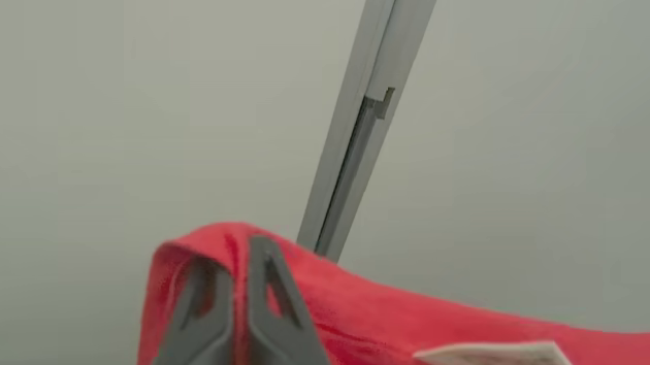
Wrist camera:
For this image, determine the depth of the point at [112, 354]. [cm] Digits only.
54.0
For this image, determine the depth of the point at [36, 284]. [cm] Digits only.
46.5
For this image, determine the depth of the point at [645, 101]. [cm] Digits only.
60.6
